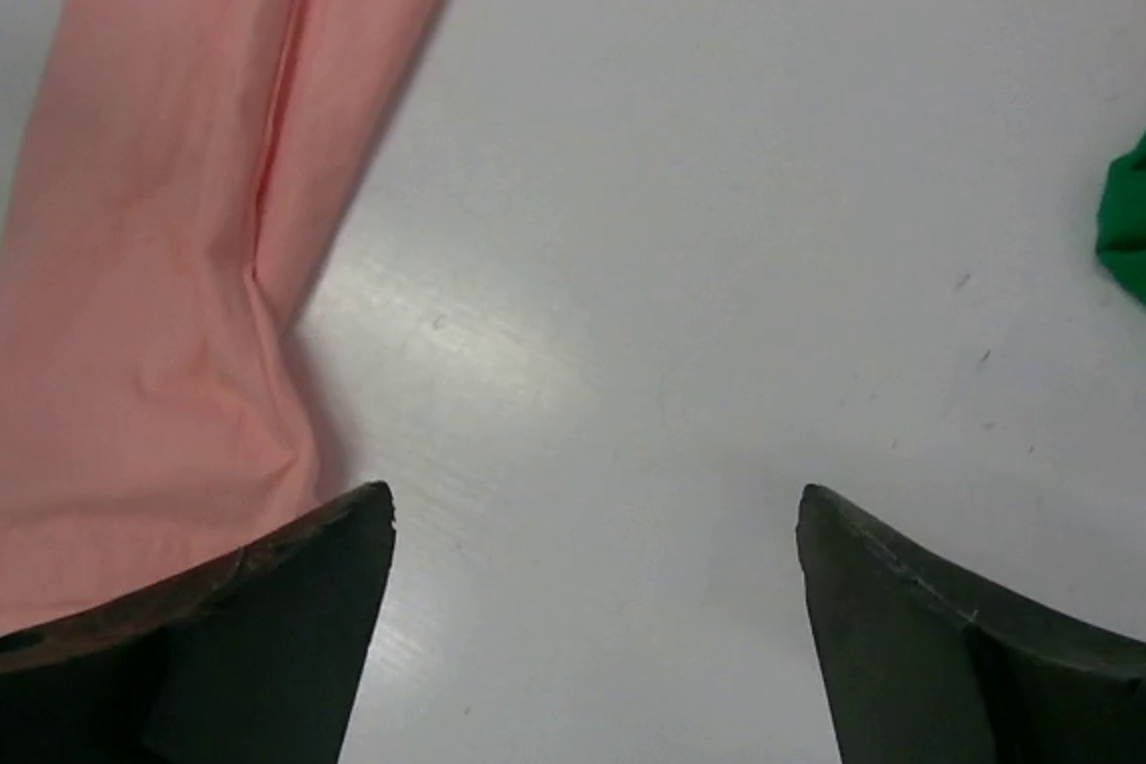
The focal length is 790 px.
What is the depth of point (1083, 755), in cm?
5.8
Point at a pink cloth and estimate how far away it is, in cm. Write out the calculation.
Pixel: (225, 71)
Endpoints: (8, 222), (298, 301)
Size in the image = sqrt((298 - 8)**2 + (301 - 222)**2) = 301 px
Physical size ~ 14.3 cm
Distance = focal length * physical size / size in the image = 790 * 14.3 / 301 = 37.5 cm
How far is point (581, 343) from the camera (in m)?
0.35
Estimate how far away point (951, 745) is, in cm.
8.1
